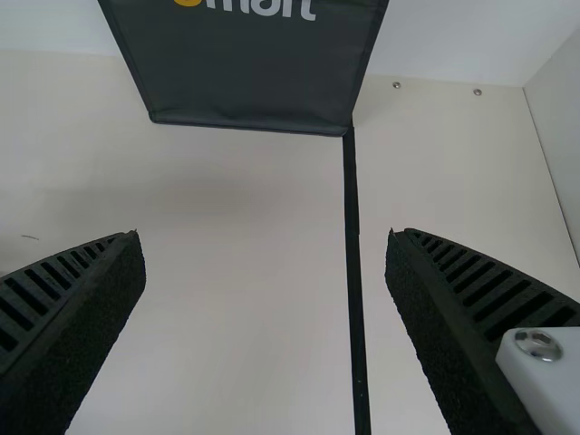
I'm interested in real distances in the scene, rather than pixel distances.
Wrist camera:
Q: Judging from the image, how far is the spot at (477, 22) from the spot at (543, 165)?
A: approximately 24.1 cm
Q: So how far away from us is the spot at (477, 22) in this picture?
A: approximately 51.7 cm
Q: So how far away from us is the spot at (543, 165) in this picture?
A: approximately 55.2 cm
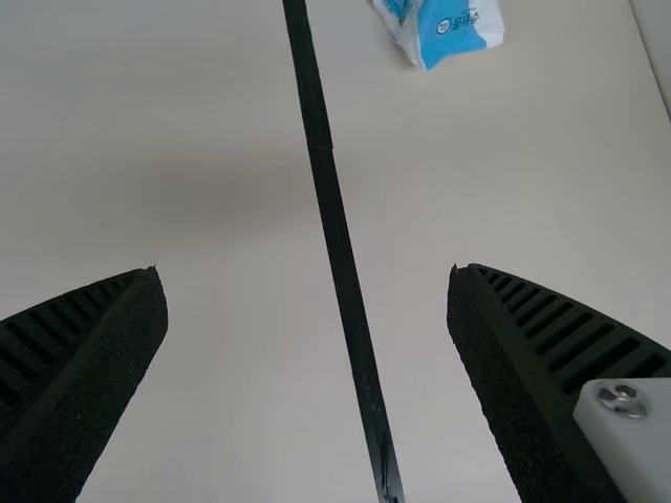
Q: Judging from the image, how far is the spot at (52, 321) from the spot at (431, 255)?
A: approximately 26.0 cm
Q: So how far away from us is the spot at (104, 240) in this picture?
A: approximately 28.3 cm
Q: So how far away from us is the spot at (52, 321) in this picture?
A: approximately 8.6 cm
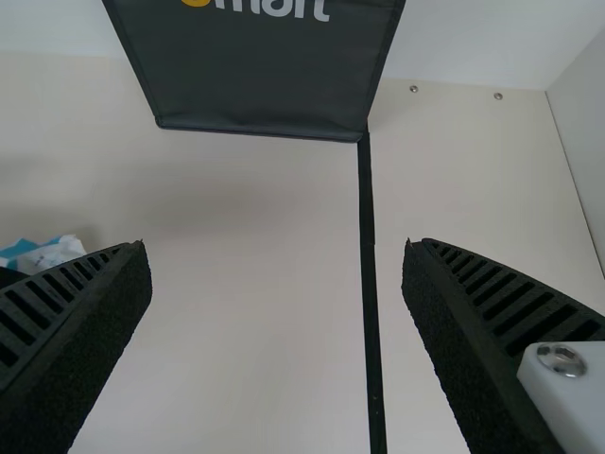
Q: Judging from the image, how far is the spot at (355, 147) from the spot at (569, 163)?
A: approximately 33.1 cm
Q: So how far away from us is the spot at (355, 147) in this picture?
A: approximately 53.9 cm
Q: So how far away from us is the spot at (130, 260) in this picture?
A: approximately 10.2 cm
